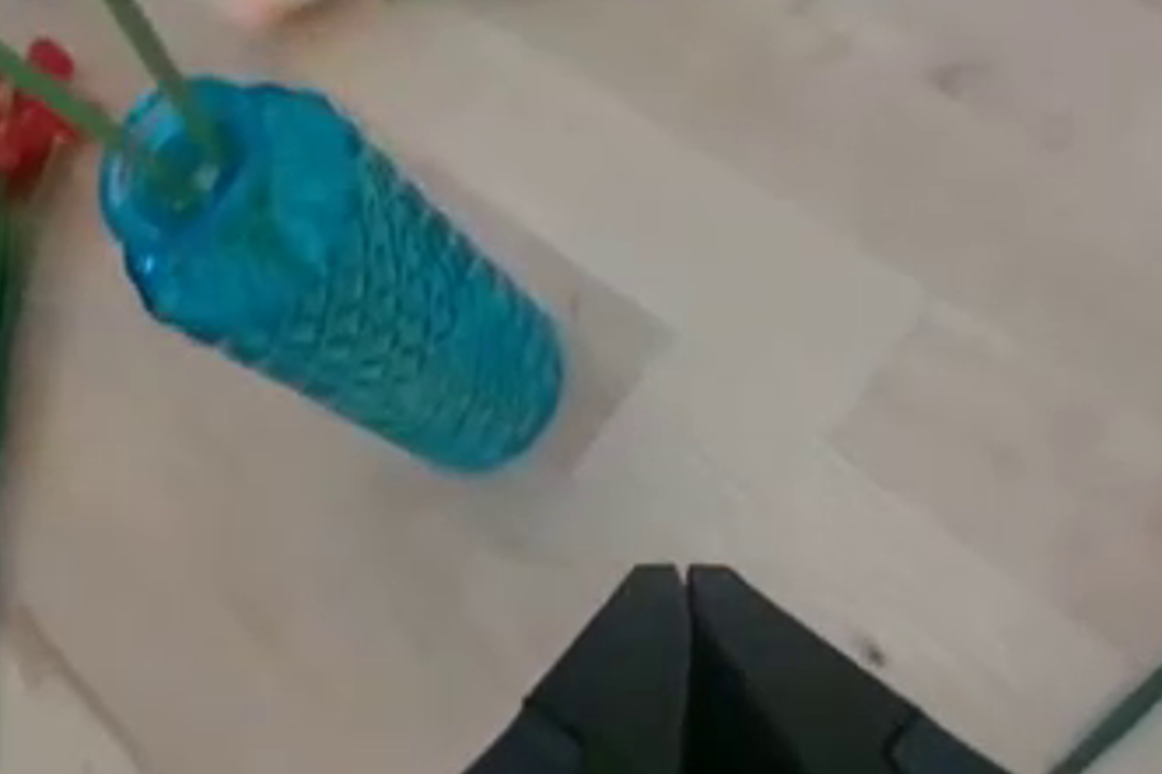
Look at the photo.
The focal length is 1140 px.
Question: Would the NumPy slice img[:, :img.shape[1] // 2] include the teal vase?
1) yes
2) no
Answer: 1)

Question: Suppose the teal vase moved straight down the image without any sideways drift. Would it end up in the left half of the frame?
1) yes
2) no
Answer: 1)

